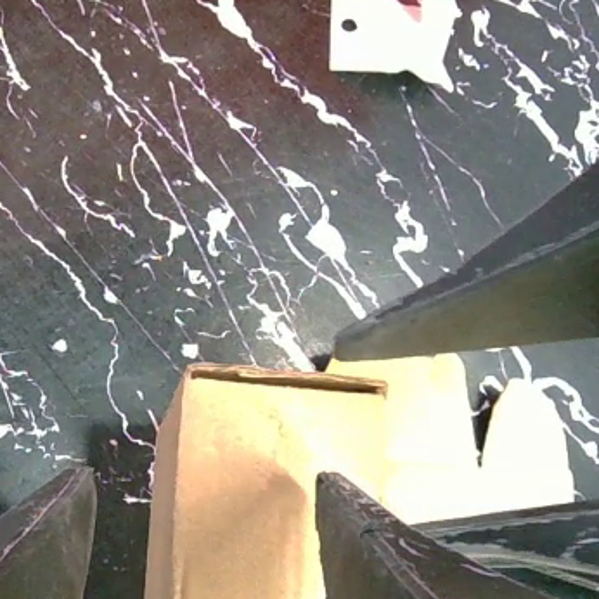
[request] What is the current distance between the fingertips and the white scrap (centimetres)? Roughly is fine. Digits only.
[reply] 27
